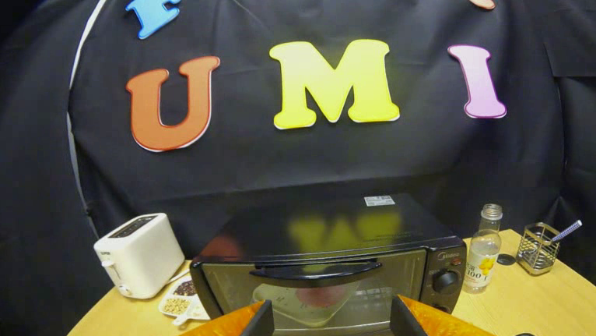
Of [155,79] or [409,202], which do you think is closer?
[409,202]

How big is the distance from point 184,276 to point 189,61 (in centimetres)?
65.4

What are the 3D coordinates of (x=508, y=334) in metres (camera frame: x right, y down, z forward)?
(0.305, 0.270, 0.182)

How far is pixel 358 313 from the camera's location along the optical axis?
0.253m

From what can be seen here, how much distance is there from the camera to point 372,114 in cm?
63.1

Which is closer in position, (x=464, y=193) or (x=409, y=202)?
(x=409, y=202)

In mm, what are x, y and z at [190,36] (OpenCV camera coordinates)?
(-344, -467, 613)

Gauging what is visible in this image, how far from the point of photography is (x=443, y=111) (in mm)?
601

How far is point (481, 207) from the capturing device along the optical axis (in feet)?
1.960

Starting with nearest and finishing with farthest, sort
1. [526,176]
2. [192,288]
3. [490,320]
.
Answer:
1. [490,320]
2. [192,288]
3. [526,176]

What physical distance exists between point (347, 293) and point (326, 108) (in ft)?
1.689

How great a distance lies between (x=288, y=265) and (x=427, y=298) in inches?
6.75

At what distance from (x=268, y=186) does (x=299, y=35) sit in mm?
493

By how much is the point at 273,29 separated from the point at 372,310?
2.539 ft

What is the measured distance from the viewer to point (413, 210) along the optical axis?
33.0cm

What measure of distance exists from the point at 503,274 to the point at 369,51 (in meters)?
0.717

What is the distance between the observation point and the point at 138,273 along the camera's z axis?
0.399m

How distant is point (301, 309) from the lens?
0.866 feet

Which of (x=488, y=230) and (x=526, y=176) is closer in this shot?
(x=488, y=230)

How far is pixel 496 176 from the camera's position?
57.7cm

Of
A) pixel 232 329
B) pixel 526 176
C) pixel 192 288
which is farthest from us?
pixel 526 176

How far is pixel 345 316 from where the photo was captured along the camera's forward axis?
0.843ft

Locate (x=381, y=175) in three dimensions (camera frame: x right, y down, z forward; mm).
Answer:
(220, 21, 632)
